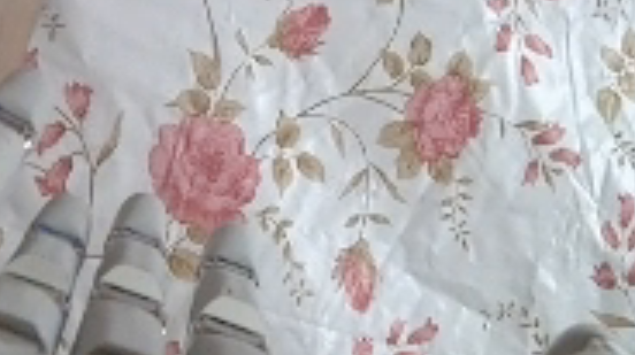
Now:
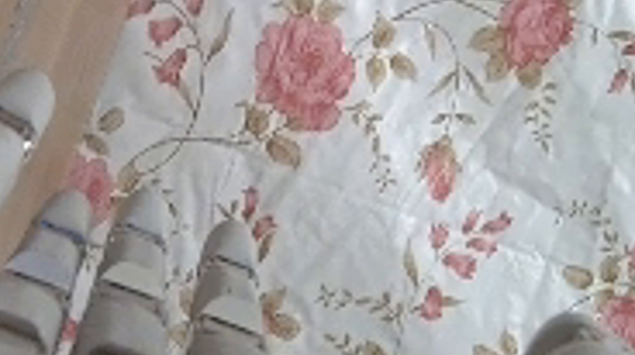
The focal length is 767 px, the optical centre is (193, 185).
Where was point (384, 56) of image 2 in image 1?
[290, 156]
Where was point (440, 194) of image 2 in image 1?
[360, 304]
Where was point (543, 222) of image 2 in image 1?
[471, 328]
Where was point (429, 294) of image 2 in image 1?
out of view
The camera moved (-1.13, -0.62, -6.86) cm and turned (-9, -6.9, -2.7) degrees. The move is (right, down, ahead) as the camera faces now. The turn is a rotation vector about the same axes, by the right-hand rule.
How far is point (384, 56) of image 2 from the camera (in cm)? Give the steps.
Match in image 1: (290, 156)
Lens distortion: small, but non-square pixels can throw off triangulation
Depth by eye ≈ 59.4 cm
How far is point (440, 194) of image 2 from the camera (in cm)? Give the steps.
Match in image 1: (360, 304)
Lens distortion: small, but non-square pixels can throw off triangulation
Depth by eye ≈ 60.6 cm
